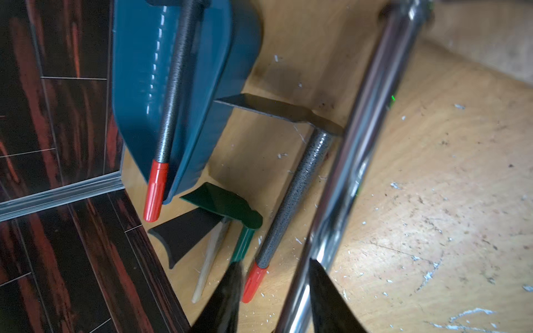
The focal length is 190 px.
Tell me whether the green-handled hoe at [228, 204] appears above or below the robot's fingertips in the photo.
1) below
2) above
2) above
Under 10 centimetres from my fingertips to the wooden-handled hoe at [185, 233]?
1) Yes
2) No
2) No
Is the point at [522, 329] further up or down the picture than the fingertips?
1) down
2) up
1) down
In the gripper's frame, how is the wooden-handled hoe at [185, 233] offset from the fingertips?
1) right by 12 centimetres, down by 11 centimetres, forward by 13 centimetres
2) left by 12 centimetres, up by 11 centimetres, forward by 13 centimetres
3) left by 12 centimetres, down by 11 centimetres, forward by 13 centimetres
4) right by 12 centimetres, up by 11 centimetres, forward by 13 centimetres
3) left by 12 centimetres, down by 11 centimetres, forward by 13 centimetres
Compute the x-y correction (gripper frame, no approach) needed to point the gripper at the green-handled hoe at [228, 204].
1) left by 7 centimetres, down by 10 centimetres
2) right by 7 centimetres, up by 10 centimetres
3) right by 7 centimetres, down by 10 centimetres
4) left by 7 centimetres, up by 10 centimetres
1) left by 7 centimetres, down by 10 centimetres
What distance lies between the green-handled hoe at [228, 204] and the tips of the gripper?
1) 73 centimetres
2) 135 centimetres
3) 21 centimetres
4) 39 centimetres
3) 21 centimetres
